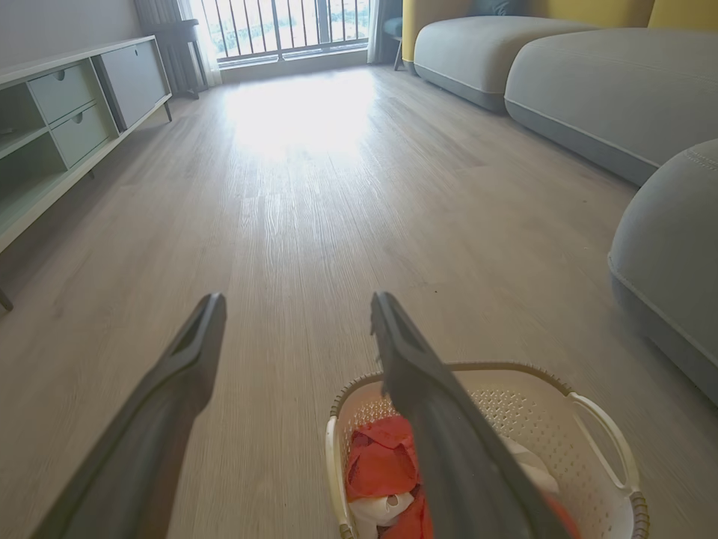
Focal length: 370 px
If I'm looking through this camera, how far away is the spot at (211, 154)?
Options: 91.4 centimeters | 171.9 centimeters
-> 171.9 centimeters
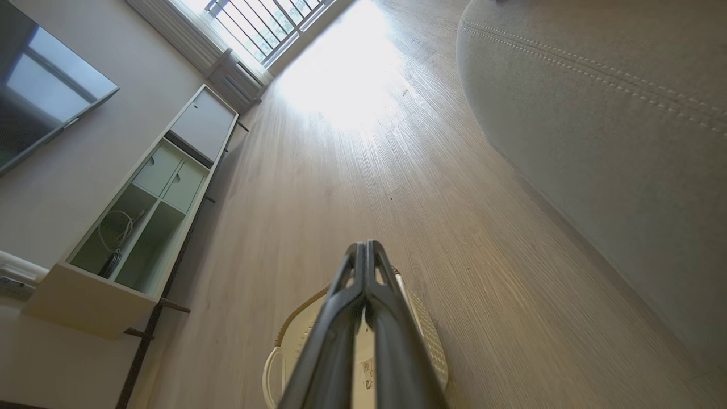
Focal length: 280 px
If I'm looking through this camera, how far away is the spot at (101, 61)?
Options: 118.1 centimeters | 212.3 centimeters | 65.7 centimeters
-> 212.3 centimeters
